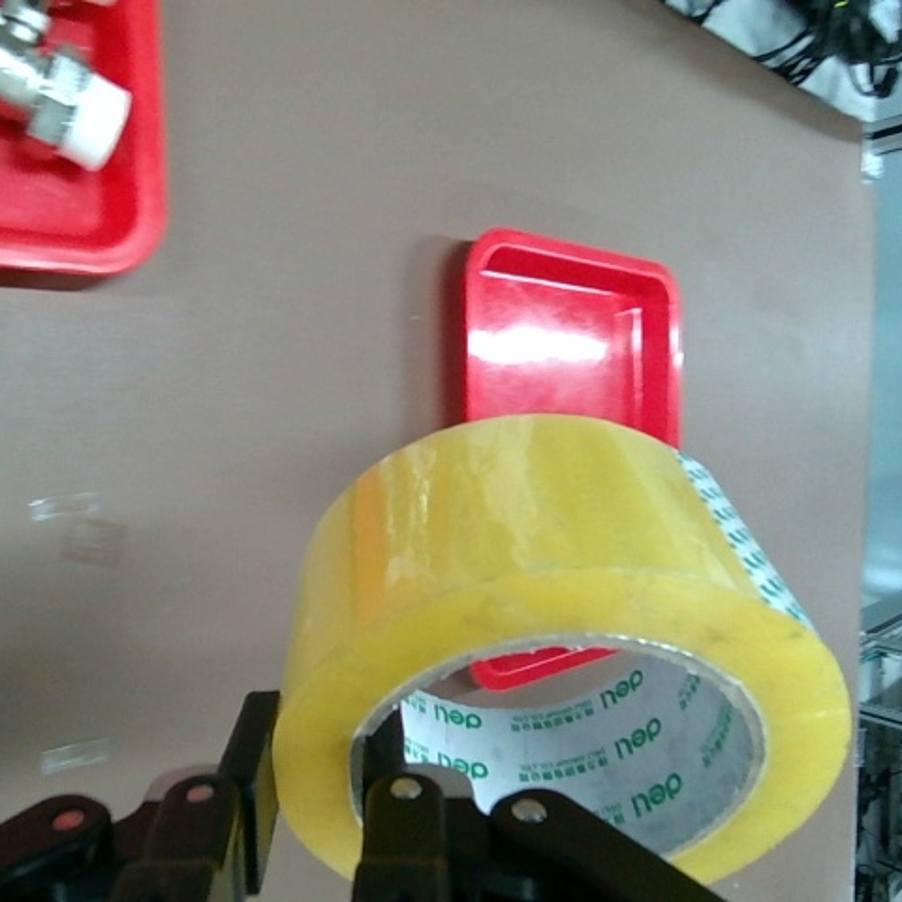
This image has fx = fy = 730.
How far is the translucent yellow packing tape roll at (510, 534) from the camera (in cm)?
12.7
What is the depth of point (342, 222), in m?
0.472
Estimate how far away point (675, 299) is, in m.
0.658
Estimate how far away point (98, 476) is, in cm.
38.5
